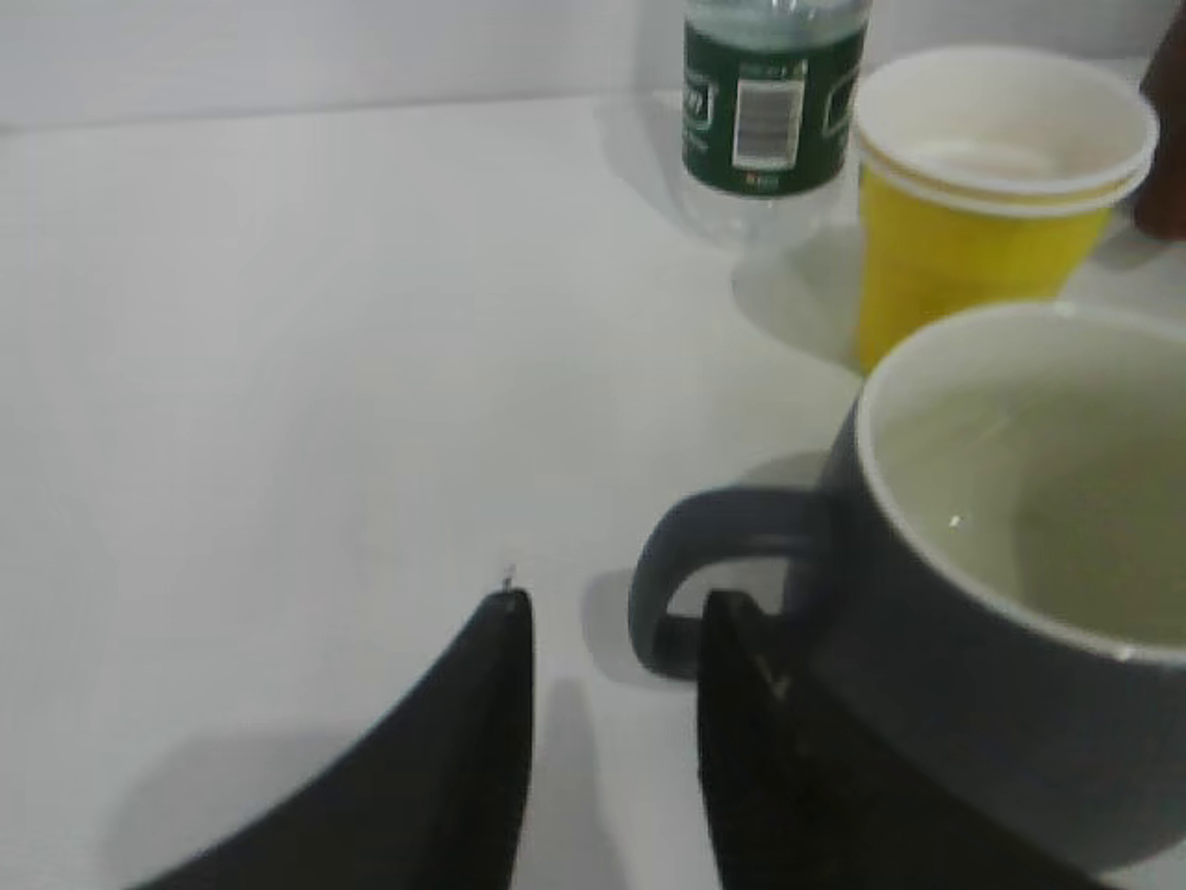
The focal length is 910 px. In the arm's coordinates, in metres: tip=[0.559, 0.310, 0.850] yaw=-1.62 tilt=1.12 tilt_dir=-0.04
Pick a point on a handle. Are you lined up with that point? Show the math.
Handle: pixel (731, 523)
Going straight down, the gripper lands at: (616, 883)
Error right in the image: about 0.022 m
Error up in the image: about 0.045 m
Image right, in the arm's axes = (cos(yaw), sin(yaw)) = (cos(-1.62), sin(-1.62)) = (-0.049, -0.999)
Image up, in the arm's axes = (-sin(yaw), cos(yaw)) = (0.999, -0.049)
Move = error right * image right + error up * image up = 0.022 * (-0.049, -0.999) + 0.045 * (0.999, -0.049) = (0.044, -0.024) m
Target = tip + move = (0.559, 0.310) + (0.044, -0.024) = (0.603, 0.286) m
Length of the move = sqrt(0.044^2 + (-0.024)^2) = 0.050 m
Lined up (within 0.02 m)? 0.050 >= 0.02, so no
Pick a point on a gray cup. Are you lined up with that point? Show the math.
Gray cup: pixel (986, 546)
Going straight down, the gripper lands at: (616, 883)
Error right in the image: about 0.090 m
Error up in the image: about 0.072 m
Image right, in the arm's axes = (cos(yaw), sin(yaw)) = (cos(-1.62), sin(-1.62)) = (-0.049, -0.999)
Image up, in the arm's axes = (-sin(yaw), cos(yaw)) = (0.999, -0.049)
Move = error right * image right + error up * image up = 0.090 * (-0.049, -0.999) + 0.072 * (0.999, -0.049) = (0.068, -0.093) m
Target = tip + move = (0.559, 0.310) + (0.068, -0.093) = (0.627, 0.217) m
Length of the move = sqrt(0.068^2 + (-0.093)^2) = 0.115 m
Lined up (within 0.02 m)? 0.115 >= 0.02, so no
